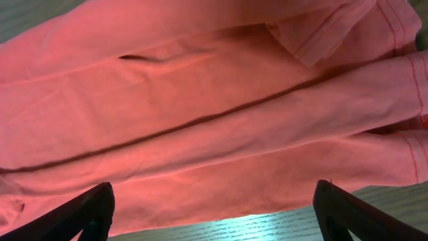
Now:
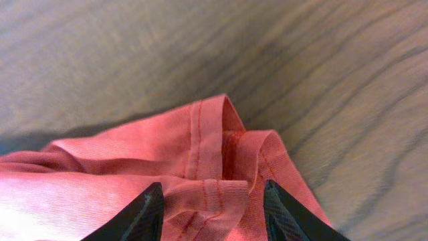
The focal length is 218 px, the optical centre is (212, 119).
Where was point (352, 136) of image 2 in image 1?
out of view
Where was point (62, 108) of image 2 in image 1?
out of view
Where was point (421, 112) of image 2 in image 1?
out of view
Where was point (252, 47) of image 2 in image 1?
out of view
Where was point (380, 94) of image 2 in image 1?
out of view
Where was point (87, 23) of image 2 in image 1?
out of view
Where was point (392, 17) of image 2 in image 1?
out of view
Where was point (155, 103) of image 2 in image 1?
out of view
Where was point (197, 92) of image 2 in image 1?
out of view
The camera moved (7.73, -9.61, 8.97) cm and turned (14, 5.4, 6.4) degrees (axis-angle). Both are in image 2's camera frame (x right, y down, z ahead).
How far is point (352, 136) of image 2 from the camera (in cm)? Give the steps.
In image 1: out of view, so can't triangulate
Estimated depth ≈ 11.2 cm
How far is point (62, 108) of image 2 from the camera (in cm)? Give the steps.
In image 1: out of view, so can't triangulate
Estimated depth ≈ 14.4 cm
